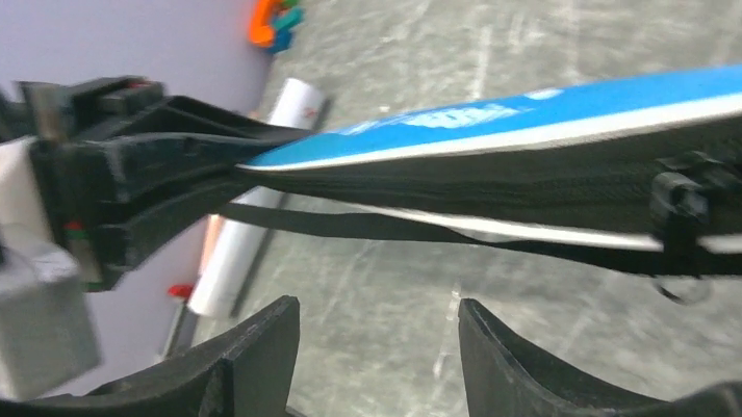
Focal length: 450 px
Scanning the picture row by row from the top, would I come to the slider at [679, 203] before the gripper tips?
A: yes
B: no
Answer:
A
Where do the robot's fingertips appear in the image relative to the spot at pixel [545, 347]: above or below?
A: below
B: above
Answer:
B
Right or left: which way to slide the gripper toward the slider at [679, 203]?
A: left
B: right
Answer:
B
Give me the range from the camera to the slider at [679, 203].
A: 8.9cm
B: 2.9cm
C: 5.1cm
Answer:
A
